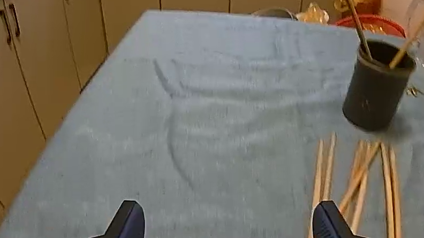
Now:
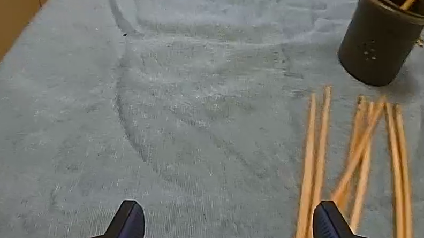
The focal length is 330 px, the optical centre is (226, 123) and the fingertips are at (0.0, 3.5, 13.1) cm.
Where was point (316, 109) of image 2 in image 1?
[323, 150]
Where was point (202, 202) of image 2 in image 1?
[237, 218]
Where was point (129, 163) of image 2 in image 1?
[181, 192]
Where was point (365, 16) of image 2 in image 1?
[360, 75]
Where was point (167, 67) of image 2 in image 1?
[207, 121]
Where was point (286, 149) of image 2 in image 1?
[301, 181]
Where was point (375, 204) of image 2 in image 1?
[370, 219]
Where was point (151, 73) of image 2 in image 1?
[194, 126]
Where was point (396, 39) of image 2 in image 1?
[387, 92]
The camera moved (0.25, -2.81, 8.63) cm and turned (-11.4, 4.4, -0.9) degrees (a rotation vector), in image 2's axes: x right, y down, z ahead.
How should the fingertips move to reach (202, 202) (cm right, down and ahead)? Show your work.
Match in image 1: (237, 218)
Lens distortion: small
With the camera's turn undone = (237, 218) rotated by (11.4, -4.4, 0.9) degrees = (211, 150)
Shift in y = 150 - 202 = -52 px
Pixels from centre = 150 - 123 = 27 px
Depth = (focal length * move down - pixels from centre * move ahead) / shift = (330 * (-2.81) - 27 * 8.63) / (-52) = (-927.3 - 233.01) / (-52) = -1160.31 / (-52) = 22.3 cm
Right of the camera ~ -1.7 cm
Down from the camera ~ 5.5 cm
Offset = (right, down, depth) - fingertips = (-1.7, 5.5, 22.3) - (0.0, 3.5, 13.1) = (-1.7, 2.0, 9.2) cm
If I closed now, would that point be between the fingertips? no
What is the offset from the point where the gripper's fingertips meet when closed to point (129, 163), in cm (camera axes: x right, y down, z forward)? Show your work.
Match in image 1: (181, 192)
Lens distortion: small
With the camera's turn undone = (181, 192) rotated by (11.4, -4.4, 0.9) degrees = (155, 125)
Shift in y = 125 - 163 = -38 px
Pixels from centre = 125 - 123 = 2 px
Depth = (focal length * move down - pixels from centre * move ahead) / shift = (330 * (-2.81) - 2 * 8.63) / (-38) = (-927.3 - 17.26) / (-38) = -944.56 / (-38) = 24.9 cm
Right of the camera ~ -7.6 cm
Down from the camera ~ 3.2 cm
Offset = (right, down, depth) - fingertips = (-7.6, 3.2, 24.9) - (0.0, 3.5, 13.1) = (-7.6, -0.3, 11.8) cm
If I closed now, would that point be between the fingertips? no
